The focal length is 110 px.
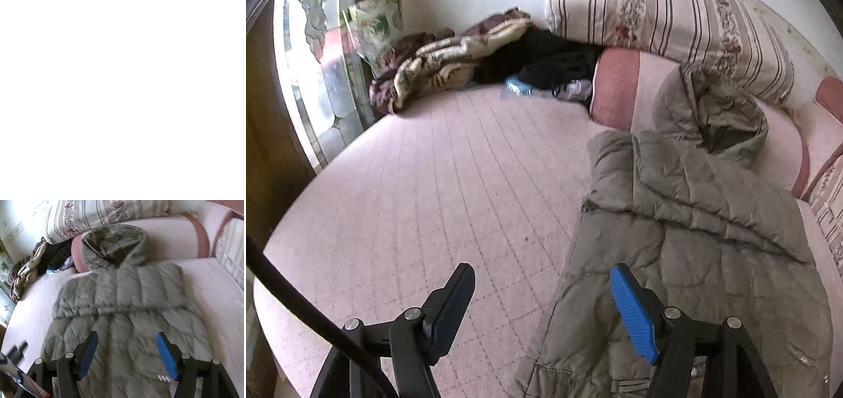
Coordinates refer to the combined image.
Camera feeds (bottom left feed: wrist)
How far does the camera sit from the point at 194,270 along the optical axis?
1.401ft

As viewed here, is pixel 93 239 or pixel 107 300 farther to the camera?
pixel 93 239

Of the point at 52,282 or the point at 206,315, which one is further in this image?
the point at 52,282

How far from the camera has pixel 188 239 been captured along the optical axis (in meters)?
0.467

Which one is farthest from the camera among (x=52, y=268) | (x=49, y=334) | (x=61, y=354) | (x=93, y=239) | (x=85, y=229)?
(x=52, y=268)

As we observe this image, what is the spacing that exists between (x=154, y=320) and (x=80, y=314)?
0.747 ft

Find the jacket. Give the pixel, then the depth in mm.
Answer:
(128, 305), 314 mm

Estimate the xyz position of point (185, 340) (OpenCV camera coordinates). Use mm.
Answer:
(147, 94, 216)

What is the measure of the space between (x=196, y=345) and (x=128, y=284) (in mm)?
244

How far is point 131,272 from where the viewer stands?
335 millimetres

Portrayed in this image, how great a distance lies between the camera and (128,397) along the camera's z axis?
158 millimetres

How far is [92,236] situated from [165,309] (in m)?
0.406

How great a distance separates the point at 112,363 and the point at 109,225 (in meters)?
0.513

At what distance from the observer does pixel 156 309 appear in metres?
0.303

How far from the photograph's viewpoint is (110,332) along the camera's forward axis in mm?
289

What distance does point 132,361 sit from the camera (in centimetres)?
21.6

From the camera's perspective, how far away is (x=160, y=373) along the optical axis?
183 millimetres

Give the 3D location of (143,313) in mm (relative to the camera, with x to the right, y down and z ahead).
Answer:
(59, 41, 307)
